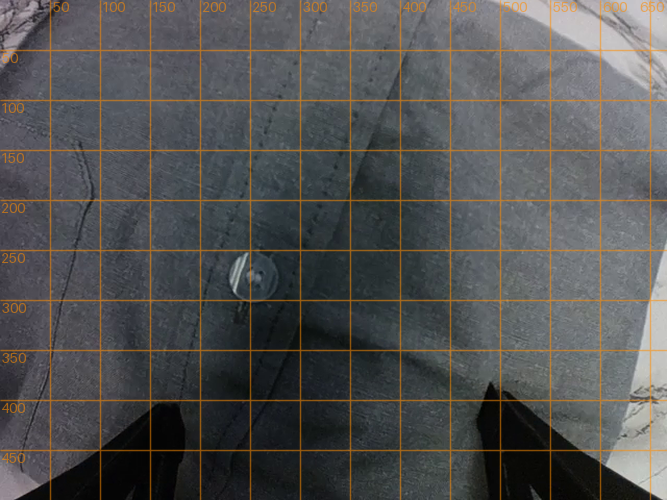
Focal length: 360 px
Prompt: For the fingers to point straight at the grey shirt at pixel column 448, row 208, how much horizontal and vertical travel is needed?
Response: right 3.6 cm and up 5.2 cm

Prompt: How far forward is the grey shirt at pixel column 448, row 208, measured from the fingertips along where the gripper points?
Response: 3.7 cm

